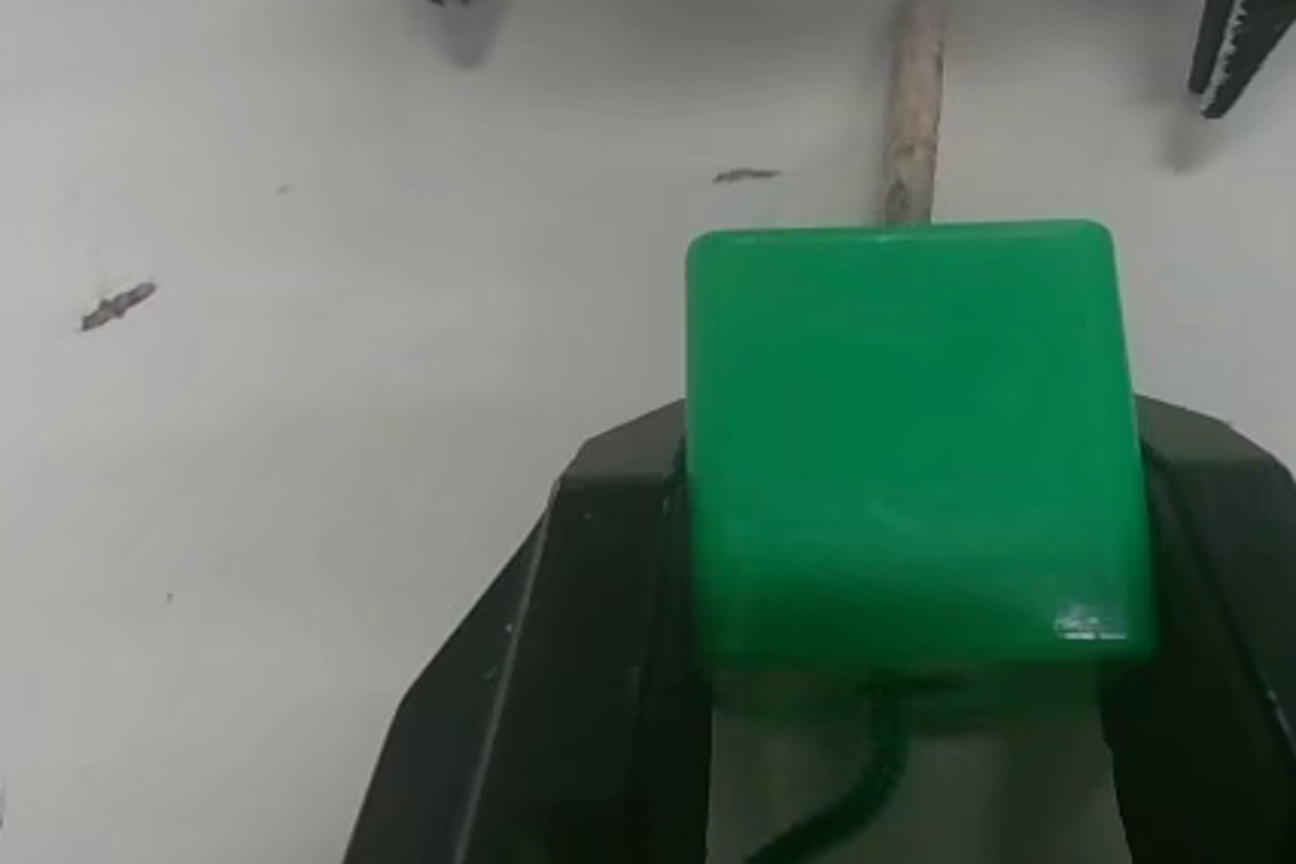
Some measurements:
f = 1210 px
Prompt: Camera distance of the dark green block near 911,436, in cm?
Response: The dark green block near 911,436 sits about 7.4 cm away.

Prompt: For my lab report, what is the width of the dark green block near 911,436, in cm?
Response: About 2.8 cm across.

